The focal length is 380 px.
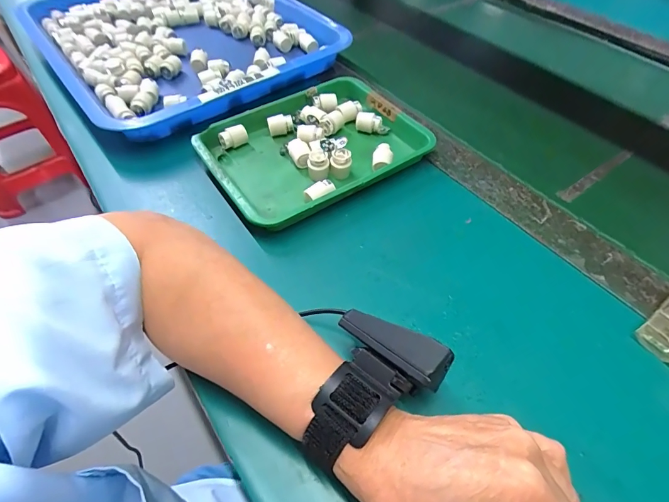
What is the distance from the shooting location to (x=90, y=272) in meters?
0.211

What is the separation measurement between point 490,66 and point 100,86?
56.6 cm

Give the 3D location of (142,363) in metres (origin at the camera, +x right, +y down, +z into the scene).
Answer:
(-0.116, 0.068, 0.233)

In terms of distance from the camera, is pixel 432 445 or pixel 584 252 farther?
pixel 584 252

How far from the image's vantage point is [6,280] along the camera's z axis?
0.184 meters

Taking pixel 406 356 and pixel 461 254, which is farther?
pixel 461 254

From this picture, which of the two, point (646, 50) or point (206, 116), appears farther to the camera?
point (646, 50)

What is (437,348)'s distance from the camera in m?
0.228

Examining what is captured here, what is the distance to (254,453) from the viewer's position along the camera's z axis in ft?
0.783

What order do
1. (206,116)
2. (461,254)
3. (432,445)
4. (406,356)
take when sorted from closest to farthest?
(432,445), (406,356), (461,254), (206,116)

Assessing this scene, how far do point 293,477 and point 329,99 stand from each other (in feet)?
1.261

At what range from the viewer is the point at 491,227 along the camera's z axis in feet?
1.164

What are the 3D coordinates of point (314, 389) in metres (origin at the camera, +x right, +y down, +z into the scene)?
(-0.011, 0.075, 0.208)

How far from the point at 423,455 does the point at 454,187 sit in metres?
0.275

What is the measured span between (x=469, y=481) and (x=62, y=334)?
0.666 ft

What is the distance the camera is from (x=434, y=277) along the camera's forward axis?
1.052ft

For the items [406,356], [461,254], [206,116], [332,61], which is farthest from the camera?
[332,61]

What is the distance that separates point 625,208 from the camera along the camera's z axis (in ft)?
1.300

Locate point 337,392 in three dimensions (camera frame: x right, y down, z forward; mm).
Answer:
(1, 75, 203)

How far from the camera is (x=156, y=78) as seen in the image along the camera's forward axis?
49.8 centimetres

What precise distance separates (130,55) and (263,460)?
1.754ft

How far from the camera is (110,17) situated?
603 millimetres

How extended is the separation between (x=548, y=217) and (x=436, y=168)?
0.119 meters
